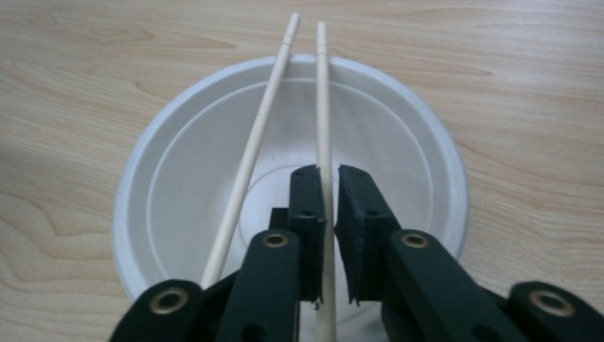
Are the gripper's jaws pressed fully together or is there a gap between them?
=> There is a gap between them
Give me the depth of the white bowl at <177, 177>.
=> 14.0 cm.
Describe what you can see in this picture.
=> A round, pale bowl sits on a light wood-grain surface, with two thin, light-coloured sticks that look like chopsticks lying across it. The dark jaws of a gripper reach in from the bottom of the view, on either side of one of the sticks.
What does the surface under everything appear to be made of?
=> Wood, or a wood-look laminate
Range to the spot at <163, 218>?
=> 12.9 cm.
